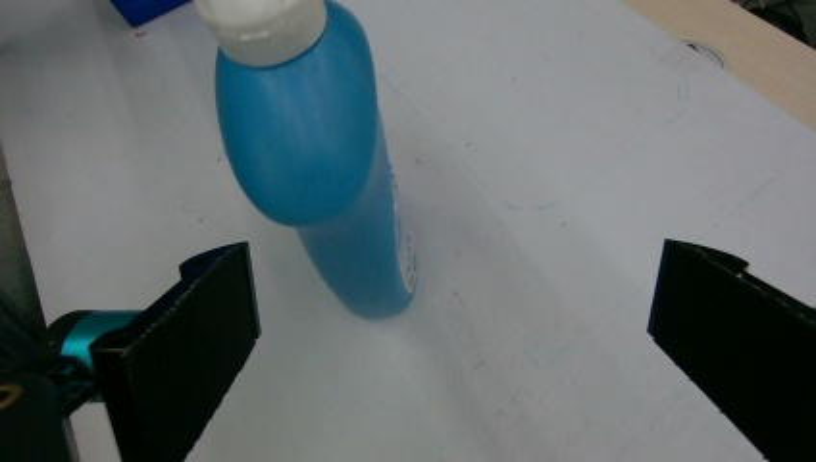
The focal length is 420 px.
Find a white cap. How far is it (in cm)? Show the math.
Position in the image: (264, 29)
Edge pixels: (214, 33), (320, 33)
Size in the image = 320 - 214 = 106 px
True size ≈ 2.8 cm
Distance from the camera = focal length * true size / size in the image = 420 * 2.8 / 106 = 11.1 cm
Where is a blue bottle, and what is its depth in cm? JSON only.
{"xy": [295, 91], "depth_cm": 11.9}
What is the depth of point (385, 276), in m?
0.206
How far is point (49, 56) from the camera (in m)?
0.402
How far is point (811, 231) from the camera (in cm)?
25.5
